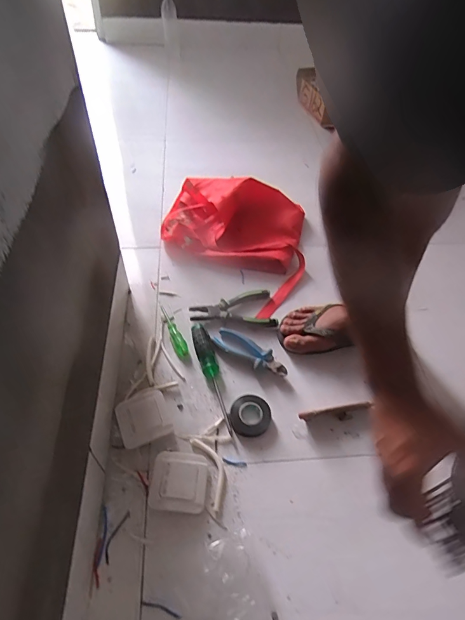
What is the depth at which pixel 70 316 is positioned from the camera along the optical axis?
43.9cm

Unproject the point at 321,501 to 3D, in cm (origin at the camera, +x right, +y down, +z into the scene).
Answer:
(13.0, 28.1, 55.7)

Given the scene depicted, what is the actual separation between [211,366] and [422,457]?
1.244ft

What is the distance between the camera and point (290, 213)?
0.95m

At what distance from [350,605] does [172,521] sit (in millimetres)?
250

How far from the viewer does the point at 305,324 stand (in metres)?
0.72

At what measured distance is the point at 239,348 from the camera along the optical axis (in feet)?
2.33

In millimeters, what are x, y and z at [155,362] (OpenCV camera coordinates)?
(-141, 95, 695)

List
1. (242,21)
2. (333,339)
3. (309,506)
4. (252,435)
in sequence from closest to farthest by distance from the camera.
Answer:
(309,506) → (252,435) → (333,339) → (242,21)

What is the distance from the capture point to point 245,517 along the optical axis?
540 millimetres

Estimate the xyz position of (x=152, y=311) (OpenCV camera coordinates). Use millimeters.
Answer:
(-167, 3, 791)

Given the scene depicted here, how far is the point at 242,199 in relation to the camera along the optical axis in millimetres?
909

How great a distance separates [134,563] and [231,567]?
0.13 metres

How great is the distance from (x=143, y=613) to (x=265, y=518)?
18.8 cm

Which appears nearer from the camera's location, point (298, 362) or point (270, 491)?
point (270, 491)

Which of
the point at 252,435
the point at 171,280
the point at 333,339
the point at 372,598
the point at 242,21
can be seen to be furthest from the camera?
the point at 242,21

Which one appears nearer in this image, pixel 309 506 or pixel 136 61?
pixel 309 506

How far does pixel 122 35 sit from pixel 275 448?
8.095 ft

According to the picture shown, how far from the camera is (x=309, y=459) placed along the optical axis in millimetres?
599

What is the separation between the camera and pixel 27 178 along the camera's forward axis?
1.141 feet

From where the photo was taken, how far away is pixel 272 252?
2.868ft

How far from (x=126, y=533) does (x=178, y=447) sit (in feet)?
0.43
